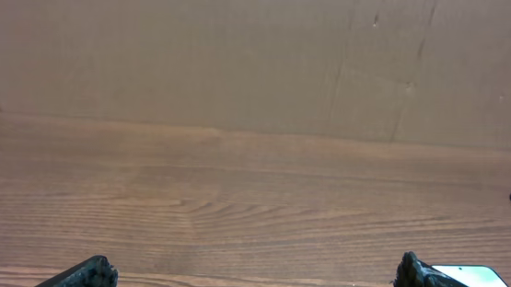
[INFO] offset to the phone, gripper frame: 23.5 centimeters right, 17.1 centimeters down and 15.9 centimeters forward.
